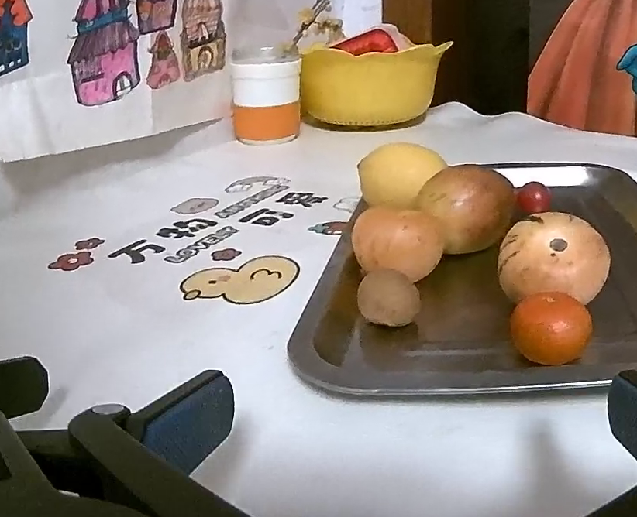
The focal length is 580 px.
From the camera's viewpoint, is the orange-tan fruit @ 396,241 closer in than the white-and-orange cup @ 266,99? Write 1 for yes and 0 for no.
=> 1
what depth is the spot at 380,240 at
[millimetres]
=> about 297 mm
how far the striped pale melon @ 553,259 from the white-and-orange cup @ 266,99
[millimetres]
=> about 462 mm
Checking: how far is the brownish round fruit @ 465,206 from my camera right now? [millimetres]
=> about 315 mm
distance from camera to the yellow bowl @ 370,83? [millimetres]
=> about 652 mm
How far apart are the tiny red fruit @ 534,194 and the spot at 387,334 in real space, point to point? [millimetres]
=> about 178 mm
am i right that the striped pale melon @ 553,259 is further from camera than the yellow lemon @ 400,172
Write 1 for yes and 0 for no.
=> 0
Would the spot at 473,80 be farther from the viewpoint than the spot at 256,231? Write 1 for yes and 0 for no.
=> 1
